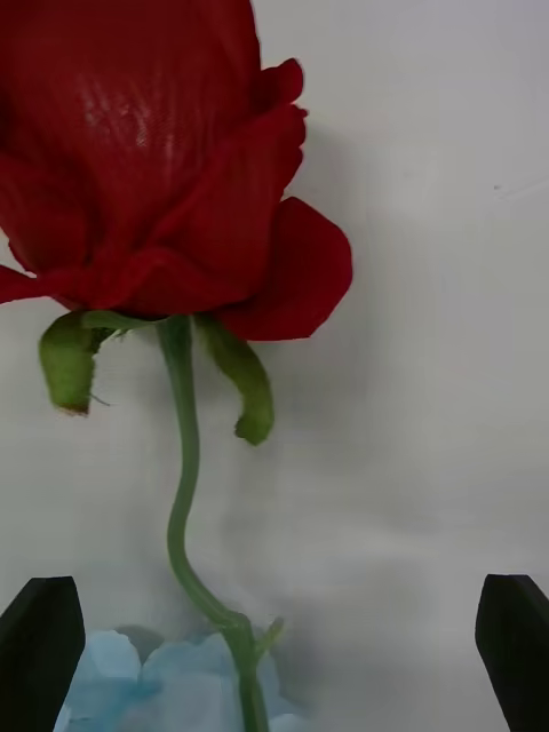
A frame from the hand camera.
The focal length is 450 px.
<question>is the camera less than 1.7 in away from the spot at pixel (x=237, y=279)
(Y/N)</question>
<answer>N</answer>
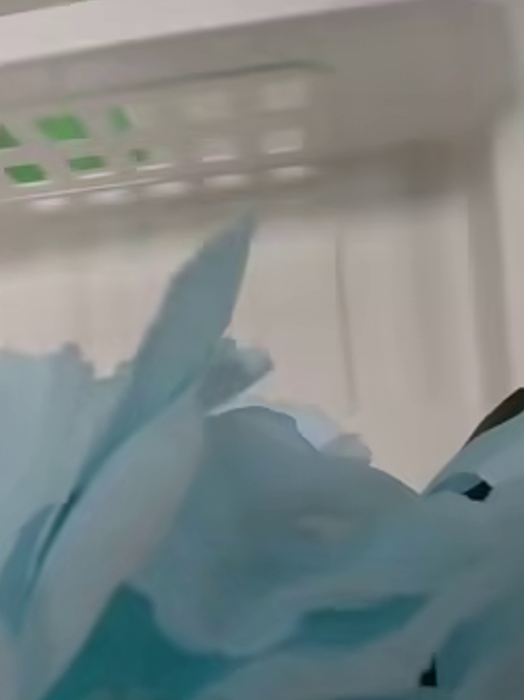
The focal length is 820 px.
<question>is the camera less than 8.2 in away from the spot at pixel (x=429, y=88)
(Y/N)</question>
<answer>N</answer>
